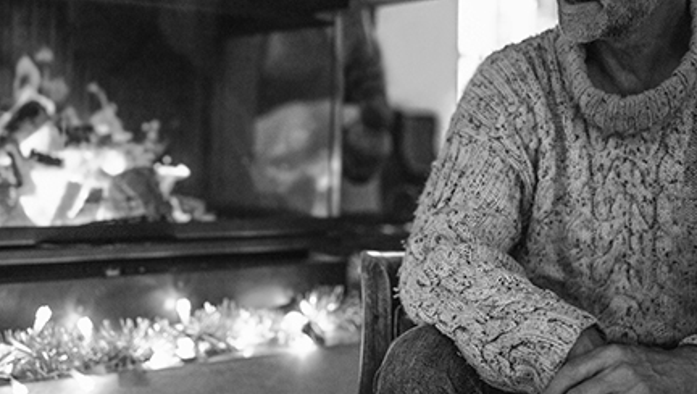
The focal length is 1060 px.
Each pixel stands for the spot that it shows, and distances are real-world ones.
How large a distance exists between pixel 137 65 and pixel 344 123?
2.11 ft

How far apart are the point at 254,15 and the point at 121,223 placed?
64 cm

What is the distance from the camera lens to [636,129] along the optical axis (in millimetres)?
1466

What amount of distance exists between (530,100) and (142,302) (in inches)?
50.3

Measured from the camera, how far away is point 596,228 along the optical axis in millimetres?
1455

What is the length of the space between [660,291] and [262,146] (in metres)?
1.55

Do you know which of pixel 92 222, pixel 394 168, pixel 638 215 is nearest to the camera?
pixel 638 215

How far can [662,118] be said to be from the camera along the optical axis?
4.79ft

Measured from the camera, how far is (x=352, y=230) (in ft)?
9.72

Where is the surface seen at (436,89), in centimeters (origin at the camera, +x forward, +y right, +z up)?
(313, 26, 32)

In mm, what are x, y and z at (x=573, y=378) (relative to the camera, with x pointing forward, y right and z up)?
(1183, 249, -201)

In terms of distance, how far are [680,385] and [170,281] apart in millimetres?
1547

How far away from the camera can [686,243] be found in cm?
145

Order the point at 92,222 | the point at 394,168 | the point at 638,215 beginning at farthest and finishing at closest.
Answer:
the point at 394,168
the point at 92,222
the point at 638,215

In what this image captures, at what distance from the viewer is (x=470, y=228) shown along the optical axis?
4.58 ft

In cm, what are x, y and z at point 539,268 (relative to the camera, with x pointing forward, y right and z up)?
(148, 27, -10)

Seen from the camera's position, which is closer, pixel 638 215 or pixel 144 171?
pixel 638 215

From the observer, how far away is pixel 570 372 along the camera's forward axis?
119 centimetres

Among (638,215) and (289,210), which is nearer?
(638,215)

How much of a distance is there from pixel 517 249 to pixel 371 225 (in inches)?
59.3

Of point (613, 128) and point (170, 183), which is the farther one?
point (170, 183)

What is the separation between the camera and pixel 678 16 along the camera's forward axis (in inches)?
62.6

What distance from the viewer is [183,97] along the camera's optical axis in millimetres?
2683
